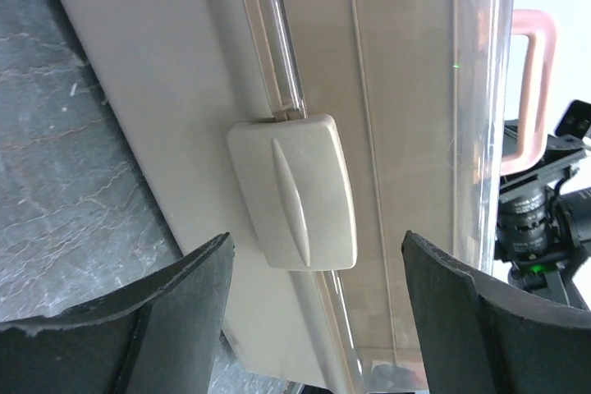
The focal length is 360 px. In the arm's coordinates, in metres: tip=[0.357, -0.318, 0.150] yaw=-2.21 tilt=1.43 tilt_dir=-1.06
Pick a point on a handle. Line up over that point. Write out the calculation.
Handle: pixel (531, 22)
Going straight down, the gripper lands at: (76, 252)
Offset right in the image ≈ 0.092 m
Offset up in the image ≈ 0.152 m
Image right, in the arm's axes = (cos(yaw), sin(yaw)) = (cos(-2.21), sin(-2.21)) = (-0.597, -0.803)
Image up, in the arm's axes = (-sin(yaw), cos(yaw)) = (0.803, -0.597)
Move = offset right · image right + offset up · image up = 0.092 · (-0.597, -0.803) + 0.152 · (0.803, -0.597) = (0.067, -0.165) m
Goal = tip + move = (0.357, -0.318) + (0.067, -0.165) = (0.424, -0.483) m
Distance to move = √(0.067² + (-0.165)²) = 0.178 m
Lined up before moving (within 0.02 m)? 0.178 ≥ 0.02, so no
